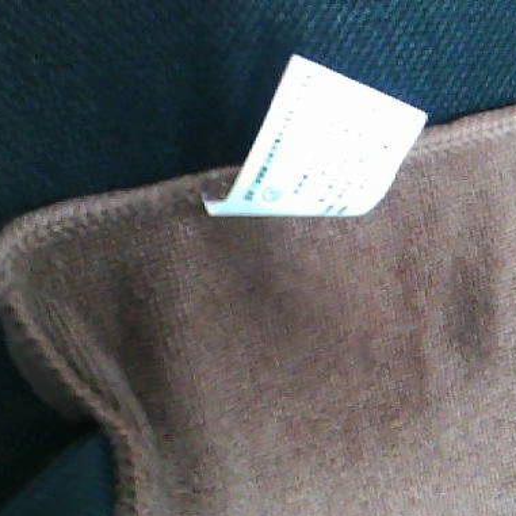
Query: What move in the gripper's own frame would carry the fingertips to the tag? Use centimetres.
Result: The tag is 0.4 cm left, 5.1 cm up and 2.1 cm forward.
